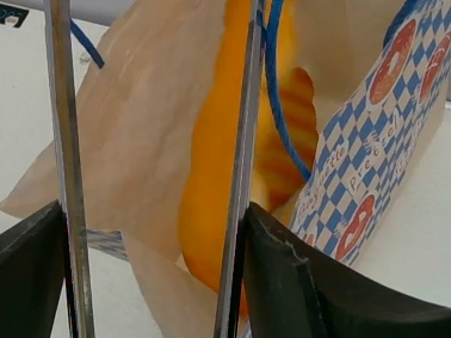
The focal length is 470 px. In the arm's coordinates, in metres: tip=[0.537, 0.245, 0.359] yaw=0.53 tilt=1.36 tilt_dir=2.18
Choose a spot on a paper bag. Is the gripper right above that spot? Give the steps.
Paper bag: at (380, 93)
Spot straight below the gripper: (293, 330)
Gap right in the image ≈ 0.085 m
Gap up in the image ≈ 0.089 m
Image right, in the arm's axes = (cos(yaw), sin(yaw)) = (cos(0.53), sin(0.53)) = (0.863, 0.506)
Image up, in the arm's axes = (-sin(yaw), cos(yaw)) = (-0.506, 0.863)
Move = gap right × image right + gap up × image up = 0.085 × (0.863, 0.506) + 0.089 × (-0.506, 0.863) = (0.028, 0.120) m
Target = tip + move = (0.537, 0.245) + (0.028, 0.120) = (0.565, 0.365) m
Length of the move = √(0.028² + 0.120²) = 0.123 m
Lined up (within 0.02 m)? 0.123 ≥ 0.02, so no
